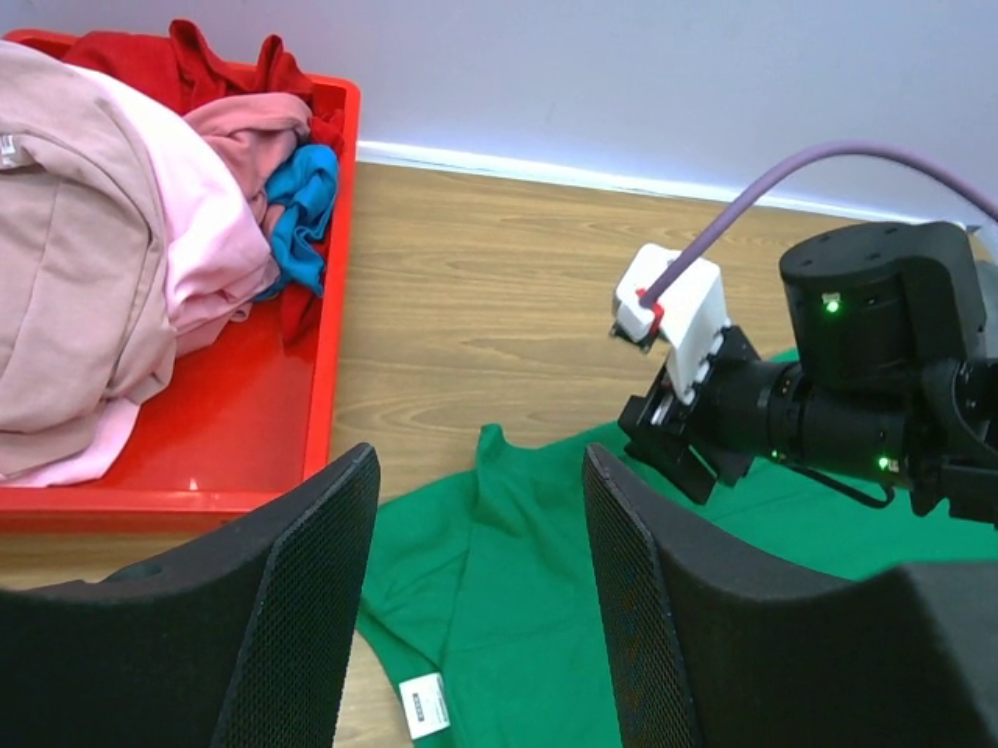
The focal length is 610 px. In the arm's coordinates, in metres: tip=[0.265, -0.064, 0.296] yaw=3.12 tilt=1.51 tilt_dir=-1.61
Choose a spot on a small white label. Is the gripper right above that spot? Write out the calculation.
Small white label: at (424, 705)
Spot straight below the gripper: (391, 677)
Offset right in the picture: about 0.021 m
Offset up in the picture: about -0.015 m
Picture right, in the arm's axes = (cos(yaw), sin(yaw)) = (cos(3.12), sin(3.12)) = (-1.000, 0.022)
Picture up, in the arm's axes = (-sin(yaw), cos(yaw)) = (-0.022, -1.000)
Move = offset right * picture right + offset up * picture up = 0.021 * (-1.000, 0.022) + (-0.015) * (-0.022, -1.000) = (-0.021, 0.015) m
Goal = tip + move = (0.265, -0.064) + (-0.021, 0.015) = (0.244, -0.049) m
Length of the move = sqrt((-0.021)^2 + 0.015^2) = 0.026 m
Lined up (within 0.02 m)? 0.026 >= 0.02, so no
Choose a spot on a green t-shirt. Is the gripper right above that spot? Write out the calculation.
Green t-shirt: at (479, 588)
Spot straight below the gripper: (391, 677)
Offset right in the picture: about 0.053 m
Offset up in the picture: about 0.056 m
Picture right, in the arm's axes = (cos(yaw), sin(yaw)) = (cos(3.12), sin(3.12)) = (-1.000, 0.022)
Picture up, in the arm's axes = (-sin(yaw), cos(yaw)) = (-0.022, -1.000)
Move = offset right * picture right + offset up * picture up = 0.053 * (-1.000, 0.022) + 0.056 * (-0.022, -1.000) = (-0.054, -0.055) m
Goal = tip + move = (0.265, -0.064) + (-0.054, -0.055) = (0.211, -0.119) m
Length of the move = sqrt((-0.054)^2 + (-0.055)^2) = 0.077 m
Lined up (within 0.02 m)? 0.077 >= 0.02, so no
